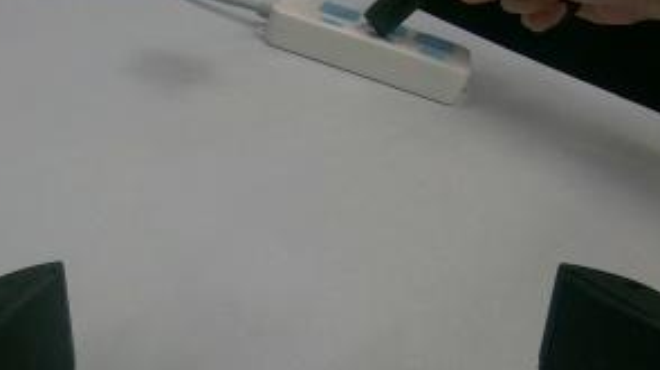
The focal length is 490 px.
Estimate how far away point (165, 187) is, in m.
0.242
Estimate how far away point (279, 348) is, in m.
0.185
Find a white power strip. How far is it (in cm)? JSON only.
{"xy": [416, 61], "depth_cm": 37.3}
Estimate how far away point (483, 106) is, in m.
0.396
